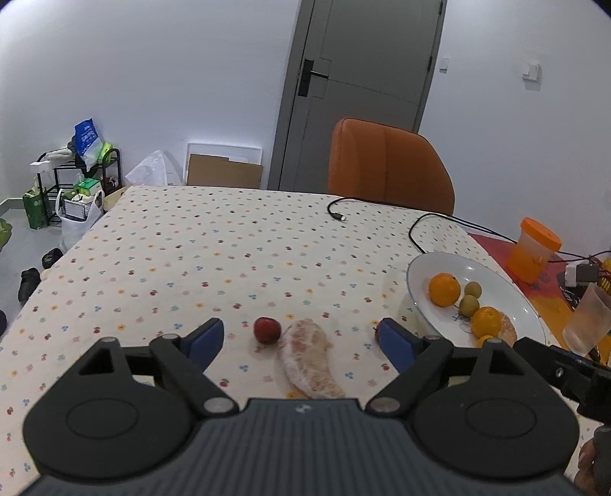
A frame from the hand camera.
Pushing the orange-lidded cup away from the small red fruit at (266, 329): left or right, camera view?
Right.

Reading the photo right to left like a line of Arabic text, do you come to the orange-lidded cup after or before the photo's centre?
Before.

To push the white plate at (499, 293) out of the shot without it ever being centred, should the camera turn left or right?
Left.

Reading the picture upward from its lower edge, which comes last, the small red fruit at (266, 329) or the orange-lidded cup?
The orange-lidded cup.

If the camera's view of one object were obstructed by the other after lining them up, which would be getting obstructed, the small red fruit at (266, 329) or the orange-lidded cup?
The orange-lidded cup.

